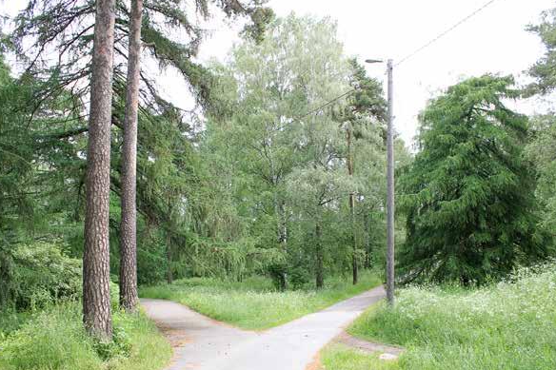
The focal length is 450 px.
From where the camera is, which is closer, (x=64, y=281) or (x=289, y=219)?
(x=64, y=281)

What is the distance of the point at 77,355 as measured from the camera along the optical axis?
738cm

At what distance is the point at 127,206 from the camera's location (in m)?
11.6

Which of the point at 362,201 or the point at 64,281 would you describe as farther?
the point at 362,201

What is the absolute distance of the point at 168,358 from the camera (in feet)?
29.1

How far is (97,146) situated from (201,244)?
5.35 m

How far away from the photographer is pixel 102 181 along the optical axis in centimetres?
864

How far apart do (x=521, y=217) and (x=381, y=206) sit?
374 inches

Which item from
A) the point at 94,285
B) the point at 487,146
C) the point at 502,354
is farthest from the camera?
the point at 487,146

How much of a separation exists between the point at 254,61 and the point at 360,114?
6.92 m

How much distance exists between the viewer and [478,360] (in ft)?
22.6

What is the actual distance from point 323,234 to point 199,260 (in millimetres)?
12035

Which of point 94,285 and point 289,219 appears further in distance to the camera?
point 289,219

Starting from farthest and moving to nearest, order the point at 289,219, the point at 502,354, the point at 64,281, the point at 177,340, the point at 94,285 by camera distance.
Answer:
1. the point at 289,219
2. the point at 64,281
3. the point at 177,340
4. the point at 94,285
5. the point at 502,354

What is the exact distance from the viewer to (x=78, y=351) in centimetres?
743

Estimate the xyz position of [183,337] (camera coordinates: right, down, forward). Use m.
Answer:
(-2.49, 4.01, 11.93)

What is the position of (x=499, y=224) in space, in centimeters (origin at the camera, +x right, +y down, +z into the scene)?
(959, 173, 1964)

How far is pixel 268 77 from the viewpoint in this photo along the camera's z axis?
2565 centimetres

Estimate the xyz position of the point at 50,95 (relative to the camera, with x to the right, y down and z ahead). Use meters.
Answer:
(-5.94, -2.34, 11.88)

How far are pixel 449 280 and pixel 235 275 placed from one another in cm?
977

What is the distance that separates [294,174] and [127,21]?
12.5 m

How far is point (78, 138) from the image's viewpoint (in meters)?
12.6

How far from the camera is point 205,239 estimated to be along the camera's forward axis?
44.4 ft
